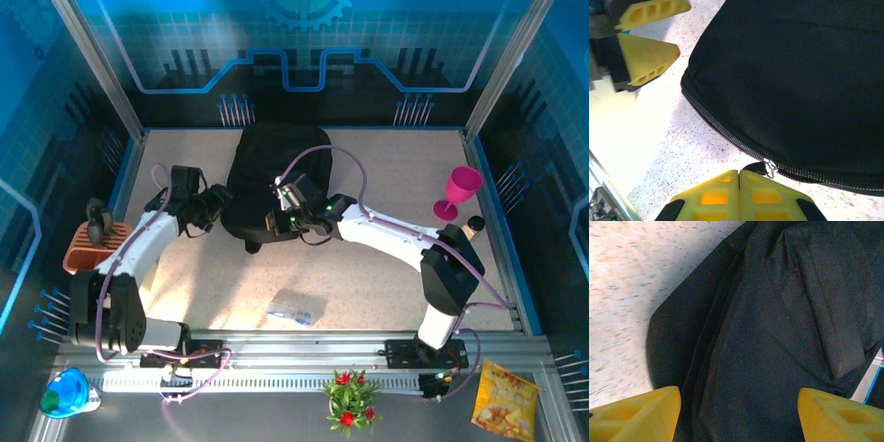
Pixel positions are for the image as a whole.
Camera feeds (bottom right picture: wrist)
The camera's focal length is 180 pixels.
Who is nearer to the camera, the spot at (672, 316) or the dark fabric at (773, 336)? The spot at (672, 316).
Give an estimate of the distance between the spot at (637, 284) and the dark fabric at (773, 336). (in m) 0.145 metres.
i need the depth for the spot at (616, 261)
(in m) 0.144 metres.
